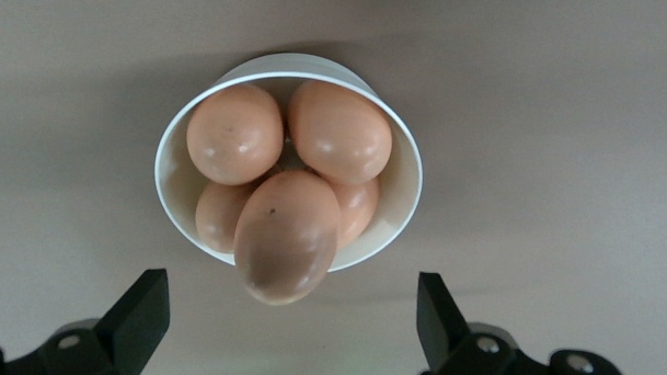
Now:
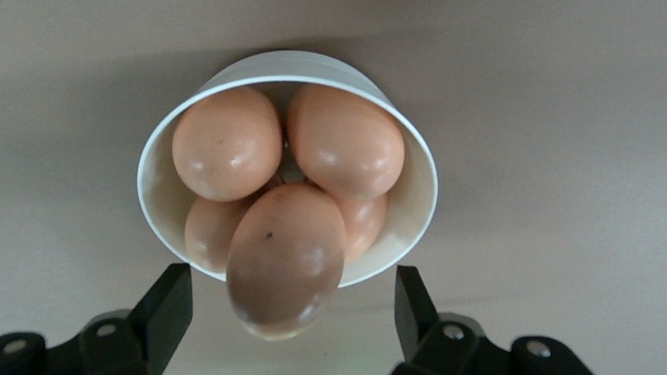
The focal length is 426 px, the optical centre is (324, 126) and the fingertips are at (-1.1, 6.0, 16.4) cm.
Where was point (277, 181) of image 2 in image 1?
[278, 170]
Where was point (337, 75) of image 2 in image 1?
[333, 73]
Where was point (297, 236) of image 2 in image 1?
[297, 211]
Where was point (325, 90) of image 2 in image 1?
[322, 85]
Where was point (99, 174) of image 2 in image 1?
[115, 168]
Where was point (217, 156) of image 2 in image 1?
[227, 142]
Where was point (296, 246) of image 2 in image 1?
[296, 220]
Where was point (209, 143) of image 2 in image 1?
[220, 131]
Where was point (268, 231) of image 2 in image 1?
[272, 208]
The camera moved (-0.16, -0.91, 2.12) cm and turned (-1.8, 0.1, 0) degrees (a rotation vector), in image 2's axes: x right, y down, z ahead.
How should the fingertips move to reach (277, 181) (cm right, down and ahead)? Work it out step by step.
In image 1: (278, 170)
Lens distortion: small
Corrected for the turn = (278, 170) rotated by (1.8, -0.1, 0) degrees = (277, 157)
Shift in y = 157 - 181 = -24 px
Pixels from centre = 157 - 126 = 31 px
Depth = (focal length × move down - pixels from centre × move ahead) / shift = (426 × (-0.91) - 31 × 2.12) / (-24) = (-387.66 - 65.72) / (-24) = -453.38 / (-24) = 18.9 cm
Right of the camera = (x - centre x) × depth / focal length = (277 - 324) × 18.9 / 426 = -2.1 cm
Down from the camera = (y - centre y) × depth / focal length = (181 - 126) × 18.9 / 426 = 2.4 cm
From the fingertips = (right, down, depth) - fingertips = (-2.1, 2.4, 18.9) - (-1.1, 6.0, 16.4) = (-1.0, -3.6, 2.5) cm
Would closing now pinch that exact spot? no
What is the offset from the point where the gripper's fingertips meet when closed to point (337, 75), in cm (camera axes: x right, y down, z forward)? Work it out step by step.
In image 1: (333, 73)
Lens distortion: small
Corrected for the turn = (333, 73) rotated by (1.8, -0.1, 0) degrees = (332, 59)
Shift in y = 59 - 75 = -16 px
Pixels from centre = 59 - 126 = -67 px
Depth = (focal length × move down - pixels from centre × move ahead) / shift = (426 × (-0.91) - (-67) × 2.12) / (-16) = (-387.66 - (-142.04)) / (-16) = -245.62 / (-16) = 15.4 cm
Right of the camera = (x - centre x) × depth / focal length = (337 - 324) × 15.4 / 426 = 0.5 cm
Down from the camera = (y - centre y) × depth / focal length = (75 - 126) × 15.4 / 426 = -1.8 cm
From the fingertips = (right, down, depth) - fingertips = (0.5, -1.8, 15.4) - (-1.1, 6.0, 16.4) = (1.6, -7.8, -1.0) cm
Would closing now pinch that exact spot? no
